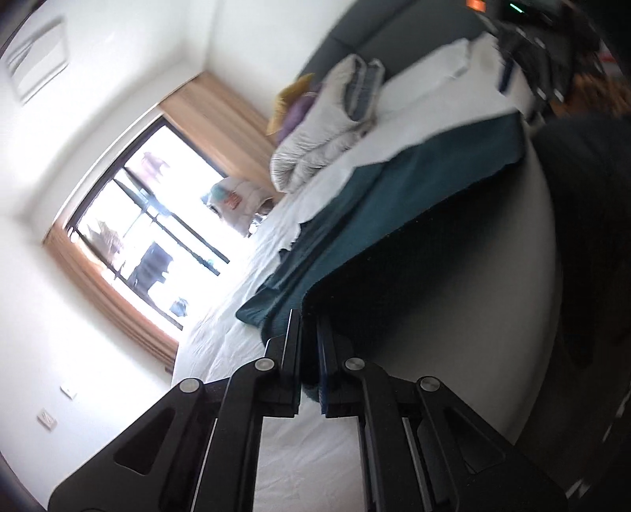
the spot at pixel (196, 405) camera range = 0.057 metres
closest to lens, the spot at pixel (176, 80) or the spot at pixel (354, 412) = the spot at pixel (354, 412)
point-to-point distance the spot at pixel (176, 80)–the spot at pixel (430, 392) = 4.320 metres
